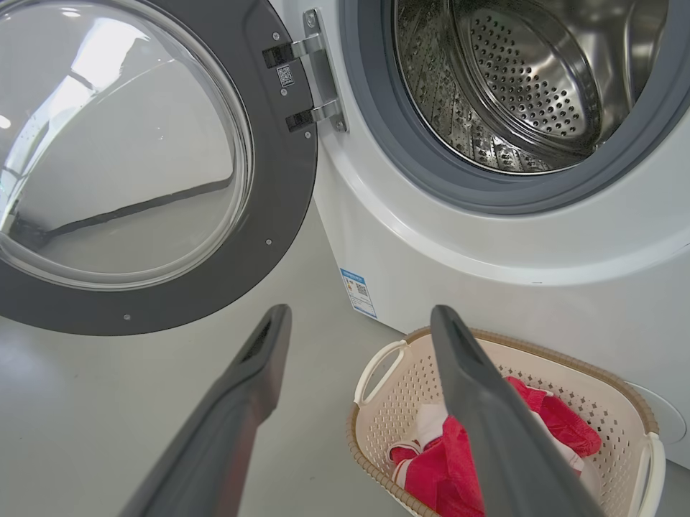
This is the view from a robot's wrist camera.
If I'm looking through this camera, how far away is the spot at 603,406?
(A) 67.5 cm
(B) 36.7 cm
(B) 36.7 cm
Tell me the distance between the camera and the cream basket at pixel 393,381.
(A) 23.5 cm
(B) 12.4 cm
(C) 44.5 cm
(C) 44.5 cm
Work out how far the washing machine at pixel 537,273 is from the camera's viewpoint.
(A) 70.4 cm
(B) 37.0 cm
(B) 37.0 cm
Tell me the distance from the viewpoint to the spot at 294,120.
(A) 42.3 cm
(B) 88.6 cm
(A) 42.3 cm
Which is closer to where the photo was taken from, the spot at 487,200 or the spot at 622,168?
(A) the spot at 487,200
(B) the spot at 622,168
(B) the spot at 622,168
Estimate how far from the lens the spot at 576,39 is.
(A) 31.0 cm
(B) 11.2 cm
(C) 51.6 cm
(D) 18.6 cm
(C) 51.6 cm
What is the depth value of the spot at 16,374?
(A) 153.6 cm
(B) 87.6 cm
(B) 87.6 cm
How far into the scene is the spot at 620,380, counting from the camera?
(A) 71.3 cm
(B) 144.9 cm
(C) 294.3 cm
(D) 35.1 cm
(D) 35.1 cm
